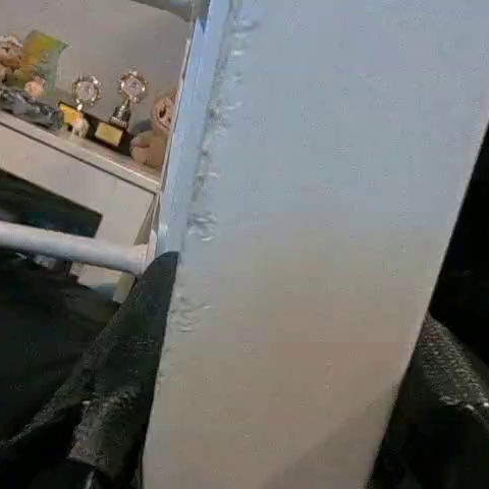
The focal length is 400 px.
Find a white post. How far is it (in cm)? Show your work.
Pixel: (347, 119)
Opposite edges: (192, 205), (437, 271)
Apparent size = sqrt((437 - 192)^2 + (271 - 205)^2) = 254 px
Physical size ≈ 4.4 cm
Depth = focal length * physical size / apparent size = 400 * 4.4 / 254 = 6.9 cm
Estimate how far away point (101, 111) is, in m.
0.867
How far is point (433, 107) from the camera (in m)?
0.064
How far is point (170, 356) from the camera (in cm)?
6.7
